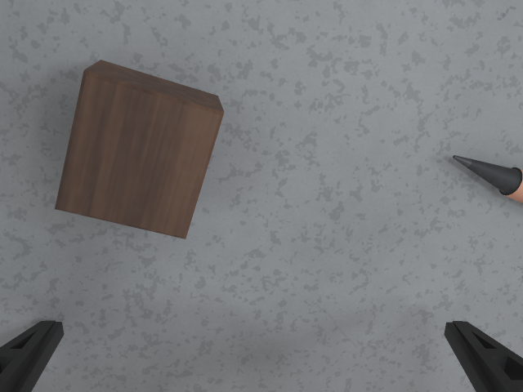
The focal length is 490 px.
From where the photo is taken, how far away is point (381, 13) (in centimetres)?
12.5

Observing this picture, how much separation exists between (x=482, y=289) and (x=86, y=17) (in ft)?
0.47

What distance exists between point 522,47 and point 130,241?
0.12 m

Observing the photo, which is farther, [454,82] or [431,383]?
[431,383]

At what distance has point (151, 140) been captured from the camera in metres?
0.10

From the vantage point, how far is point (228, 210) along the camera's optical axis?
138mm

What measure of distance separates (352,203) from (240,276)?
0.04 m

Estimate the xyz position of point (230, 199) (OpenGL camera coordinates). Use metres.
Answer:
(-0.009, -0.001, -0.137)

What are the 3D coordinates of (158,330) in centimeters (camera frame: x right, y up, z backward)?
(-3.1, -4.1, -14.9)

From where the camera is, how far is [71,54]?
0.12 m

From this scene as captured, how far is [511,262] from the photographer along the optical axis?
0.16 meters

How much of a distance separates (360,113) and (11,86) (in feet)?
0.29

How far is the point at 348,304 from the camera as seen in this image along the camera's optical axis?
15.6 cm

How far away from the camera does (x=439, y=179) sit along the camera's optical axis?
14.5 centimetres

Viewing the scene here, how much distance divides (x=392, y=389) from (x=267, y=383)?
45mm

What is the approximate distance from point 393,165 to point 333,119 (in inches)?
0.91

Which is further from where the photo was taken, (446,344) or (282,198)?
(446,344)

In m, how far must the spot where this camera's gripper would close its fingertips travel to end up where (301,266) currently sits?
0.02

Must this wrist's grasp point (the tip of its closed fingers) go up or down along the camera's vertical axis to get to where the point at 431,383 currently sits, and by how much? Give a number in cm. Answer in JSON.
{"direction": "down", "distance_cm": 2.8}

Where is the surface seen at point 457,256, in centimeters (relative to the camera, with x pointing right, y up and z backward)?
(6.2, -1.9, -15.5)

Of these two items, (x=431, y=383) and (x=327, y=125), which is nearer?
(x=327, y=125)

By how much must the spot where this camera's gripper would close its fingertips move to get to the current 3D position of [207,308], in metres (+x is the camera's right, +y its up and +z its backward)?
(-0.014, 0.004, -0.007)

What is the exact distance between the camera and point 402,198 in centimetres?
14.5

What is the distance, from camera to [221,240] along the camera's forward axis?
141mm
